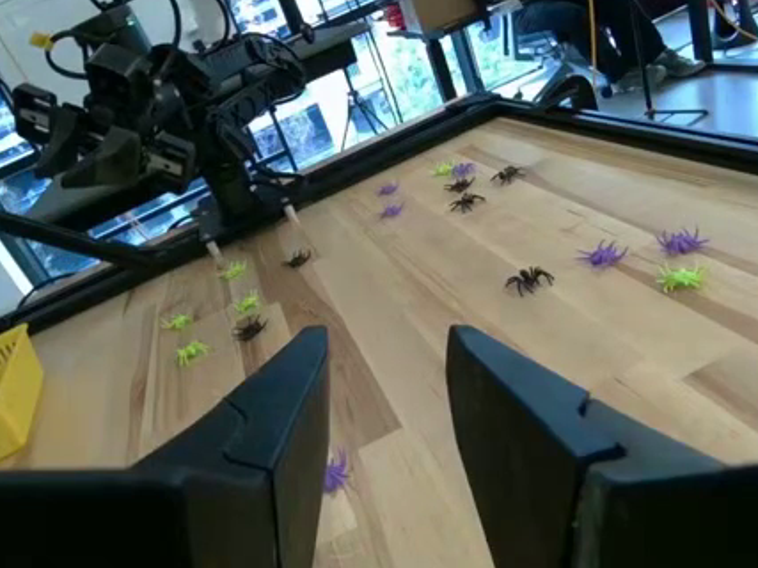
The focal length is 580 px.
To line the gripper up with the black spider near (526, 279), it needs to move 12.5 cm to the right.
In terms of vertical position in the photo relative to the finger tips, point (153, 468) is further down.
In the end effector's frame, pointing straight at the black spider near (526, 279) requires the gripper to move down.
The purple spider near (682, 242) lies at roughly 38.7 cm from the camera.
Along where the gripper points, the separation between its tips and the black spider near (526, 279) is 29.1 cm.
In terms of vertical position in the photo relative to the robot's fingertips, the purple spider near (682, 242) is further up.
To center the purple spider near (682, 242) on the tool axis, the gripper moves 22.1 cm to the right and 7.5 cm down.
